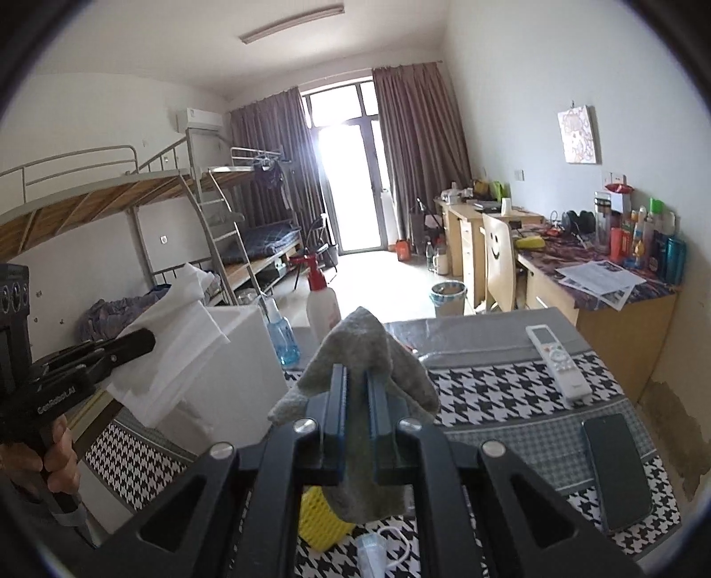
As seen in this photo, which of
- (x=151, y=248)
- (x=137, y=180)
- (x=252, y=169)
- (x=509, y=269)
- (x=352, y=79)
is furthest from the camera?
(x=352, y=79)

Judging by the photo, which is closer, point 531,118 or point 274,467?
point 274,467

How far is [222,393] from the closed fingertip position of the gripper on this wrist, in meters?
0.22

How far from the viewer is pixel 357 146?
343.4 cm

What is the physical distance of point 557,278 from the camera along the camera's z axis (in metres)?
0.61

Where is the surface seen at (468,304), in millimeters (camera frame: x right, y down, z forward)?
(842, 9, 1932)

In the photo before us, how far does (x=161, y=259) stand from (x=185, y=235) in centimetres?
50.4

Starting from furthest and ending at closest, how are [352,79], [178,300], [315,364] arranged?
1. [352,79]
2. [178,300]
3. [315,364]

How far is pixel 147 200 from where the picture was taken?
6.345 ft

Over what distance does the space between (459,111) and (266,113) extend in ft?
8.99

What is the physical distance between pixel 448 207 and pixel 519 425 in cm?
234.8

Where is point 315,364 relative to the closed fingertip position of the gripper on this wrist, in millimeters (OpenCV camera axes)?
(-21, -7, 2)

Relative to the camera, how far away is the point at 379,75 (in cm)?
274.2

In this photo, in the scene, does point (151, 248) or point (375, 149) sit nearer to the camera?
point (151, 248)

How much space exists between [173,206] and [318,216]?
1.99 m

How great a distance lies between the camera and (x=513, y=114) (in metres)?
1.43

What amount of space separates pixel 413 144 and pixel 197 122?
113.41 inches

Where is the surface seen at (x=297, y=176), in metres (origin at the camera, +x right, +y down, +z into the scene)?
(-0.828, -1.801, 3.510)

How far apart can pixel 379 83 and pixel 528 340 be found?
3865mm

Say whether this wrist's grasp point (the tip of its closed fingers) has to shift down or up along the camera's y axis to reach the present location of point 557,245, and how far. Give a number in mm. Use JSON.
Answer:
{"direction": "up", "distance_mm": 267}

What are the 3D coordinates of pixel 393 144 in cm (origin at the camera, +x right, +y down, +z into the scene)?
(49.2, -211.4, 316.2)

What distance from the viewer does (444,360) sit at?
42.8 cm

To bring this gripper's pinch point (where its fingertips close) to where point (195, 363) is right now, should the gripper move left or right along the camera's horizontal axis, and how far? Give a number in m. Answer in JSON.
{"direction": "left", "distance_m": 0.123}

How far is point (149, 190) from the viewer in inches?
63.56

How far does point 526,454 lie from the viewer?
0.767 ft

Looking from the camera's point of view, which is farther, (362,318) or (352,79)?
(352,79)

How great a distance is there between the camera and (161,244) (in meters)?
2.33
